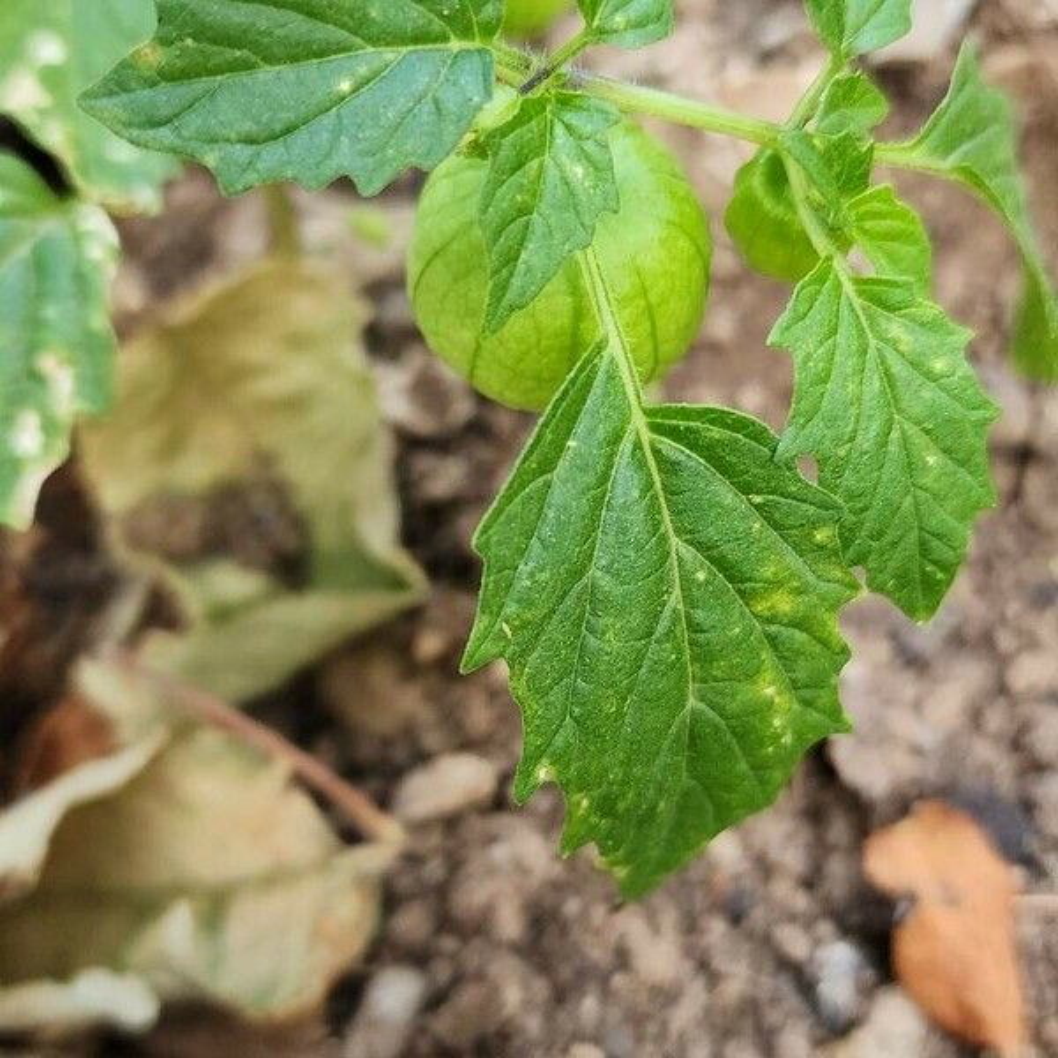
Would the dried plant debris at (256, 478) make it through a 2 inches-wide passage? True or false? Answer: true
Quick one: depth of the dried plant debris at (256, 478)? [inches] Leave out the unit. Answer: 12
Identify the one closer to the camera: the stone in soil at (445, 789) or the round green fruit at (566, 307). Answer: round green fruit
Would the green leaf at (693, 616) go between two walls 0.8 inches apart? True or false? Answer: false
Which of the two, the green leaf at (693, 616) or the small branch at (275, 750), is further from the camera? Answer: small branch
